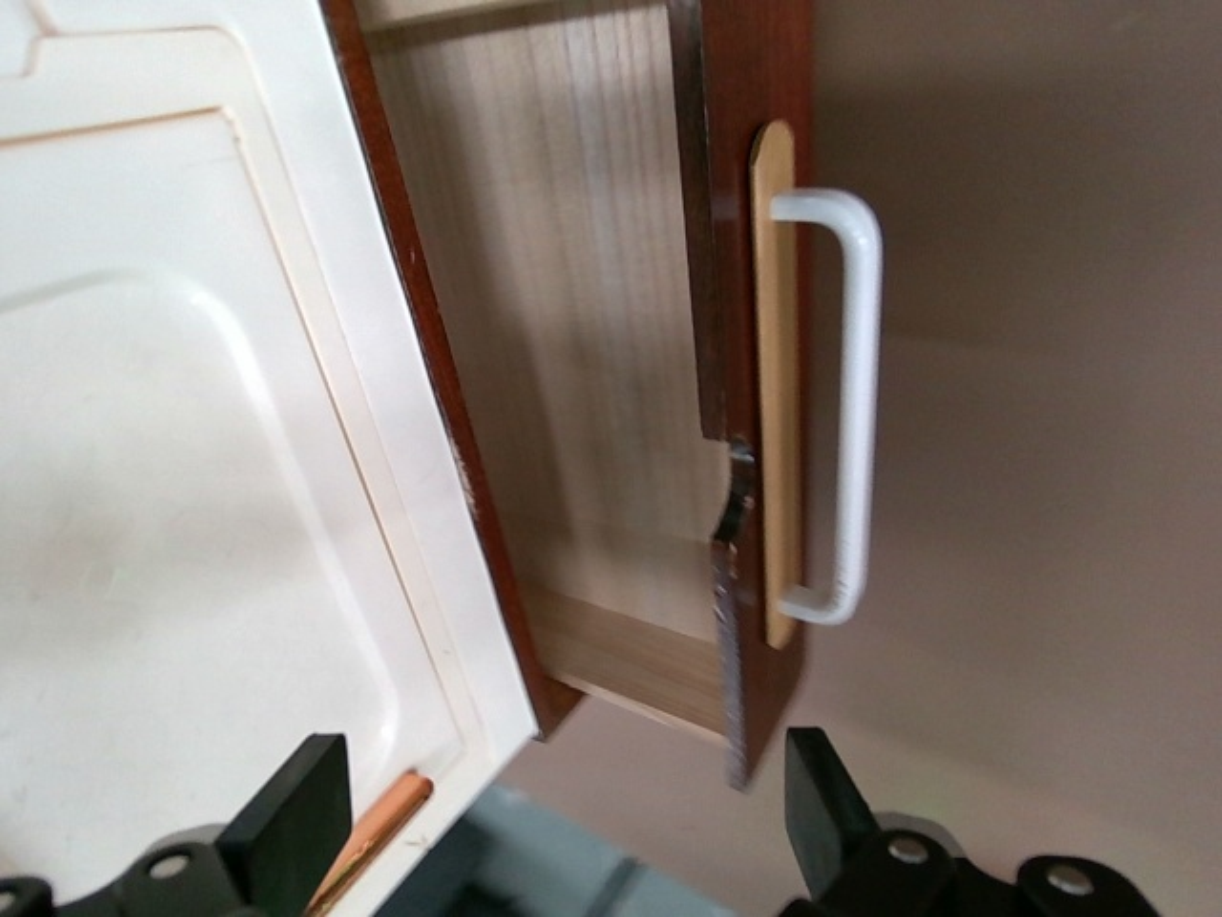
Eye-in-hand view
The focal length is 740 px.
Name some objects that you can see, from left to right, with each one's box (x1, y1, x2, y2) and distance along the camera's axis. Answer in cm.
white cabinet door: [0, 0, 533, 913], 23.0 cm
orange wooden stick: [306, 772, 433, 917], 29.6 cm
brown wooden drawer: [327, 0, 811, 785], 30.1 cm

